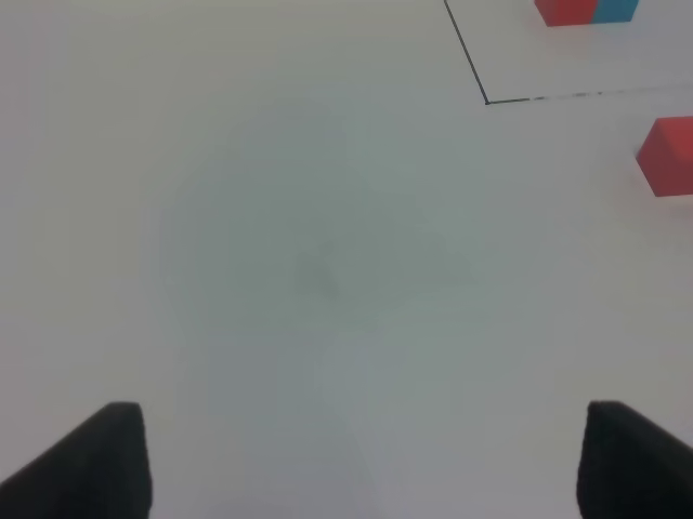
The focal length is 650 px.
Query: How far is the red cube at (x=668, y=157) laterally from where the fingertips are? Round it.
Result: 22cm to the right.
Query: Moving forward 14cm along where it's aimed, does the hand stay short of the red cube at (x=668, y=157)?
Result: Yes.
